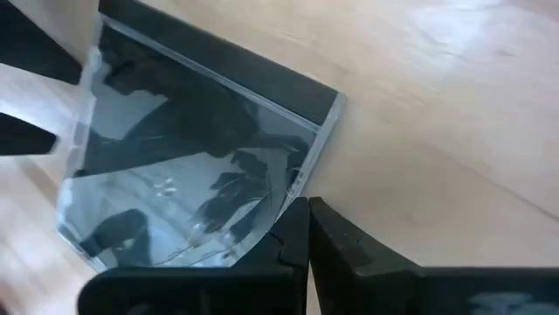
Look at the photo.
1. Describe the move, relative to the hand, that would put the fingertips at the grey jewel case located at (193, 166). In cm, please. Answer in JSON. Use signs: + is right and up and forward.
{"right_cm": -5.0, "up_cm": 0.8, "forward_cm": 2.2}
